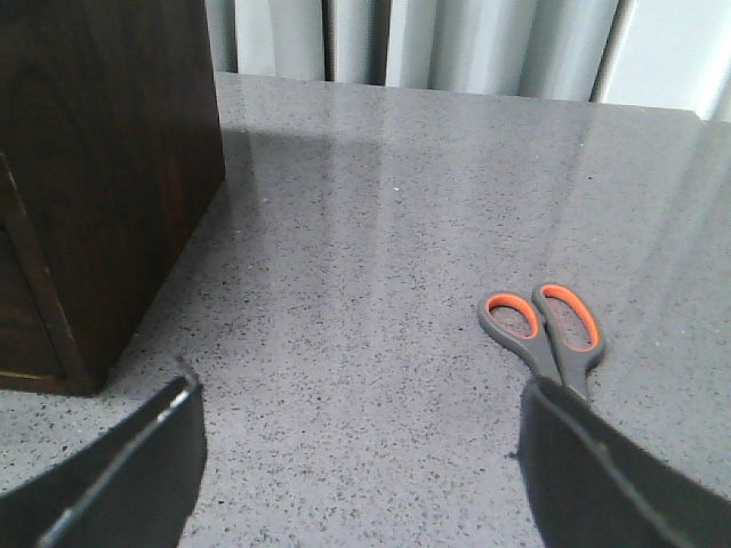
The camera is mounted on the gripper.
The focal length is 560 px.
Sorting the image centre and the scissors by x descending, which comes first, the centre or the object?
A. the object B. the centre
A
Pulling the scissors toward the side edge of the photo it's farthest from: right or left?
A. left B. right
A
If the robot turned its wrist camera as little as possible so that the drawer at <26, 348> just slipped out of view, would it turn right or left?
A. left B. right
B
